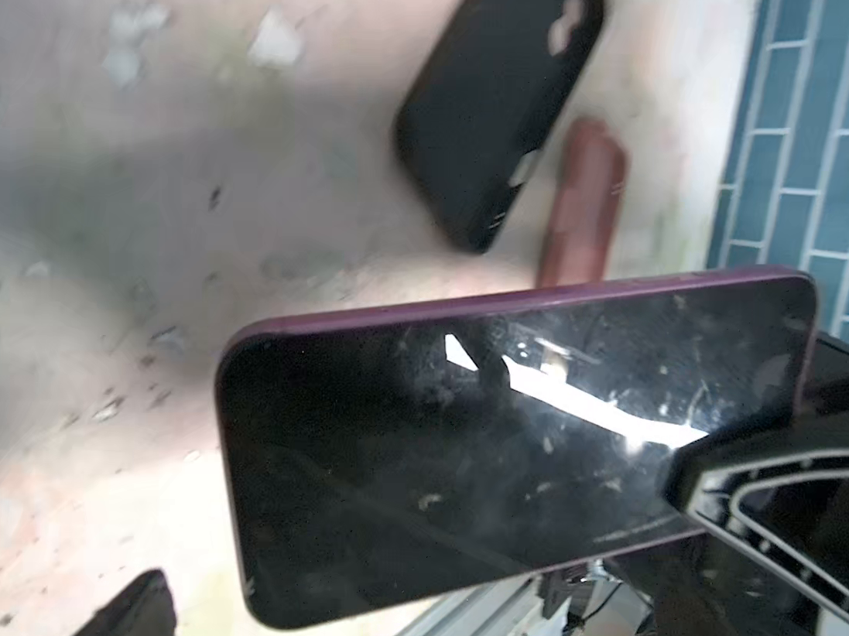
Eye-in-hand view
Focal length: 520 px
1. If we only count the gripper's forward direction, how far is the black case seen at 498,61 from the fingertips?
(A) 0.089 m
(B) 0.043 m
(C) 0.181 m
C
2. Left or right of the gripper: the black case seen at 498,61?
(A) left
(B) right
B
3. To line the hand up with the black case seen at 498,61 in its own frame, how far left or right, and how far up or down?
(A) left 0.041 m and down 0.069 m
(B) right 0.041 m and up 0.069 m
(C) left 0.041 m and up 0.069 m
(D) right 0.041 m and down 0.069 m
B
